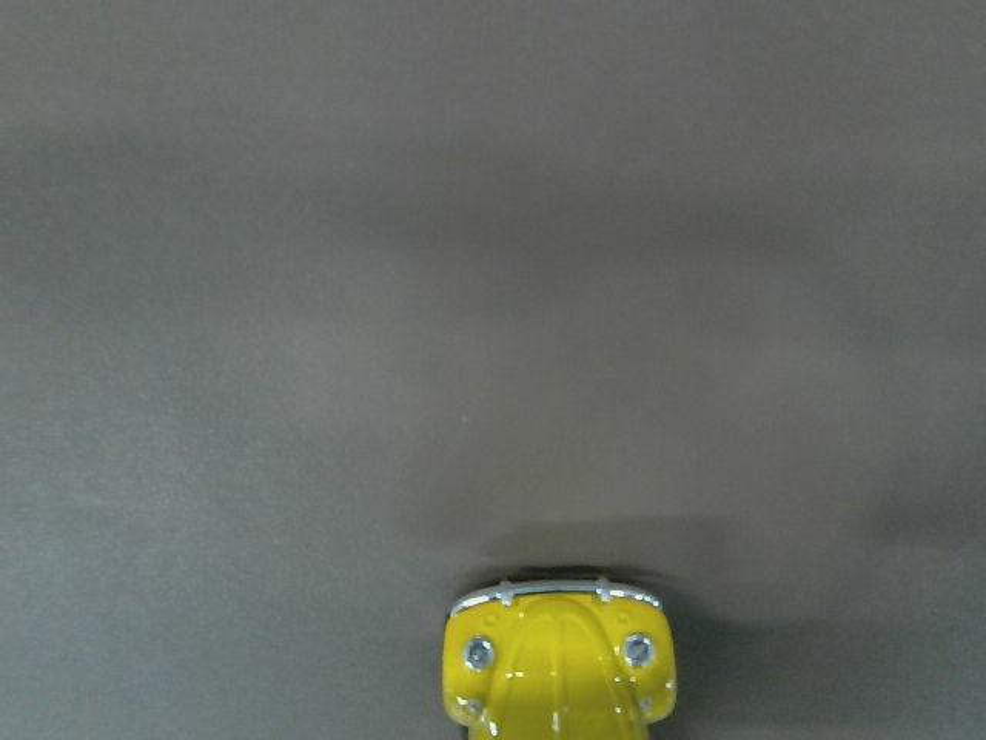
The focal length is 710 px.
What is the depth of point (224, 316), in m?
0.12
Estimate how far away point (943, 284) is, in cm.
11.8
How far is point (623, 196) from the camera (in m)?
0.11
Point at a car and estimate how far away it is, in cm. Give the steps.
Position in the image: (546, 659)
Endpoints: (442, 659), (674, 659)
Size in pixels = 674 − 442 = 232 px
True size ≈ 4.7 cm
Depth = focal length × true size / size in pixels = 710 × 4.7 / 232 = 14.4 cm
